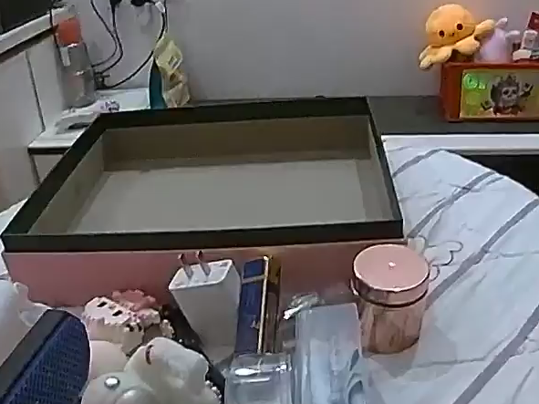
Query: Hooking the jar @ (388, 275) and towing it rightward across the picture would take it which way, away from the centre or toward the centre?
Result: away from the centre
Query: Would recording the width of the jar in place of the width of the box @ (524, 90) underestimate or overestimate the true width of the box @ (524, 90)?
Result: underestimate
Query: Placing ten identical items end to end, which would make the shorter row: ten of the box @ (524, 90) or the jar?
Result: the jar
